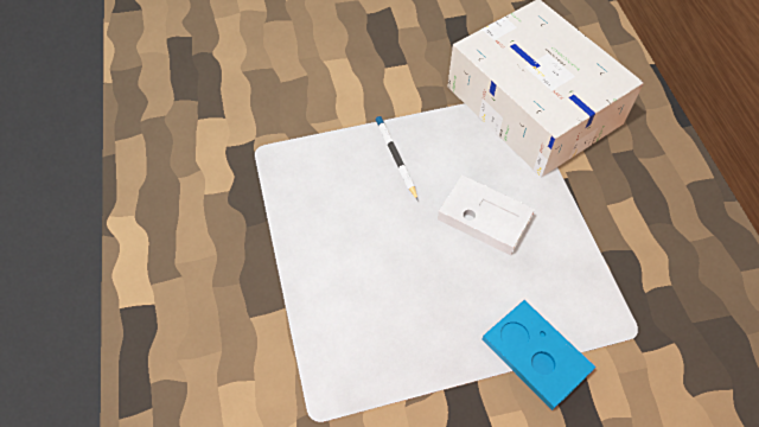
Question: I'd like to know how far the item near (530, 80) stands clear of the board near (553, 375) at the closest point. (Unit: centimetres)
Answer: Around 16.0 centimetres

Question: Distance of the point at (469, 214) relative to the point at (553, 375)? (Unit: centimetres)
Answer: Around 19.0 centimetres

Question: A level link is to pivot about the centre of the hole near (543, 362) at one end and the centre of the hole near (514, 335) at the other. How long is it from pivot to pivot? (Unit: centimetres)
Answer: Around 3.6 centimetres

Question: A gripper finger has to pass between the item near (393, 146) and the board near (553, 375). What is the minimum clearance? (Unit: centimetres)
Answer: Around 15.8 centimetres

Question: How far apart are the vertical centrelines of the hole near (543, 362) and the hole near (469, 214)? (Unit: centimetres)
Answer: Around 17.0 centimetres

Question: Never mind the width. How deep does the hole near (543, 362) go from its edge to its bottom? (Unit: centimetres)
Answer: Around 0.6 centimetres

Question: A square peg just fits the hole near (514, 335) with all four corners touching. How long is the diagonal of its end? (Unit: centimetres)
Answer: Around 2.8 centimetres

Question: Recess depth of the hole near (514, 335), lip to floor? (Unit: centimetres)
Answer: Around 0.4 centimetres

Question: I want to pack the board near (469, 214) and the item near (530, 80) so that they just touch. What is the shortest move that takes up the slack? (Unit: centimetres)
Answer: Around 5.4 centimetres

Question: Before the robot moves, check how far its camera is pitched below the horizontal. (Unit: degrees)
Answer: Around 58°

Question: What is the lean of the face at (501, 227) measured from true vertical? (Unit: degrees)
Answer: Around 90°

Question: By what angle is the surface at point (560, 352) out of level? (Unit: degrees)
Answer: Around 1°

